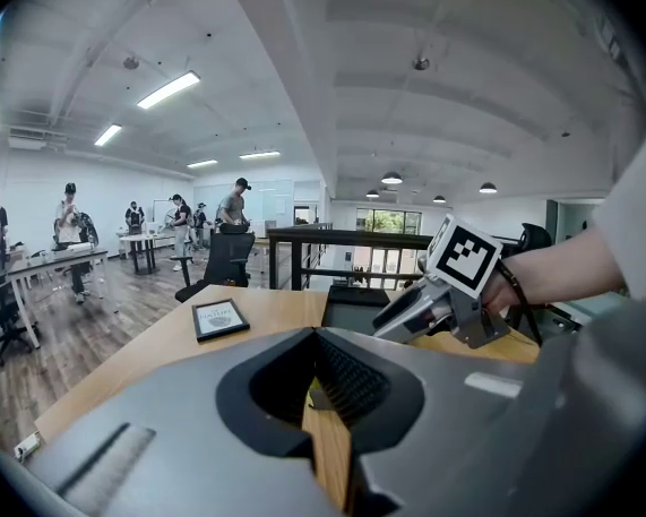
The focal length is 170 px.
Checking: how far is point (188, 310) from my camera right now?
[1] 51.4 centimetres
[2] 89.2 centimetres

1

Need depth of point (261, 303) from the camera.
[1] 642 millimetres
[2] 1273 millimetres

1

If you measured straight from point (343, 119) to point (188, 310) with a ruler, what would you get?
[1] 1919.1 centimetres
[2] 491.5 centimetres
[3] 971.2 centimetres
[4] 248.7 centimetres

2

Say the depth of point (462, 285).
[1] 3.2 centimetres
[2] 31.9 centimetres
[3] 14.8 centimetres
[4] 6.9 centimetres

3

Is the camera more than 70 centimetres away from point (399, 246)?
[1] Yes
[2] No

1

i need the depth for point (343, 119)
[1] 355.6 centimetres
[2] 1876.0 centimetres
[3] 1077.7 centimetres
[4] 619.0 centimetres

1

